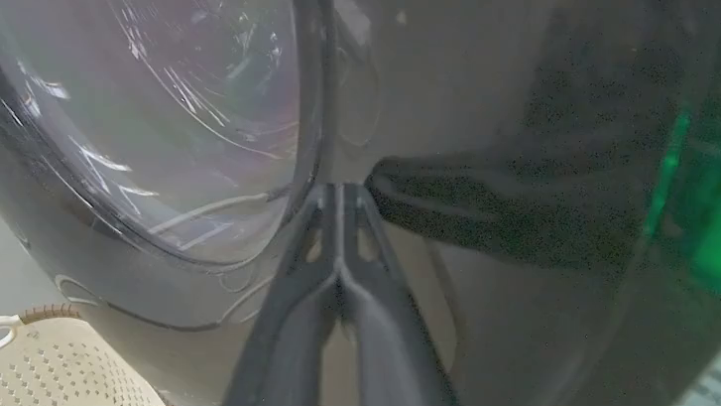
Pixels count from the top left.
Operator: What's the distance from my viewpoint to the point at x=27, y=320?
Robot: 423 millimetres
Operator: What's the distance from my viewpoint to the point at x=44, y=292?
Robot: 609 millimetres
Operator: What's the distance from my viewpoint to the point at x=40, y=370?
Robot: 465 millimetres
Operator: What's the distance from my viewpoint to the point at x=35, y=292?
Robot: 610 millimetres
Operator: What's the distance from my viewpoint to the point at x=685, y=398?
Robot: 116 millimetres
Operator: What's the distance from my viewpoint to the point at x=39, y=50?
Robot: 279 millimetres
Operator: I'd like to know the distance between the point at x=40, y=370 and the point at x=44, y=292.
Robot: 180 millimetres
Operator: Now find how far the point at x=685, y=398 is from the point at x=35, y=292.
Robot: 705 millimetres
